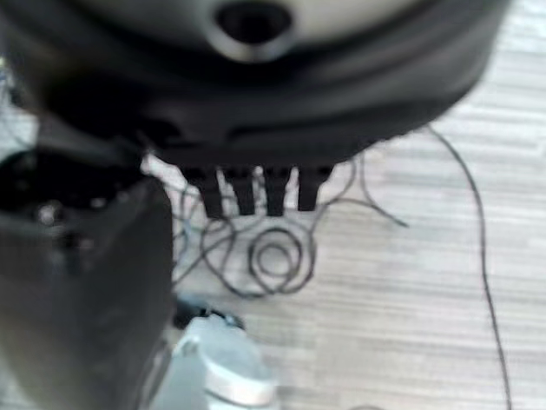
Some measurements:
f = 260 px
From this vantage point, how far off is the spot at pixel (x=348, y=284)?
52.4cm or so.
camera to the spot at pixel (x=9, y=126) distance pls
Its depth is about 65.9cm.
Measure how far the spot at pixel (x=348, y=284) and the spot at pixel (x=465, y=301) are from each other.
About 22.7cm.
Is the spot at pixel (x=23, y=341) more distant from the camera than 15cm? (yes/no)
no
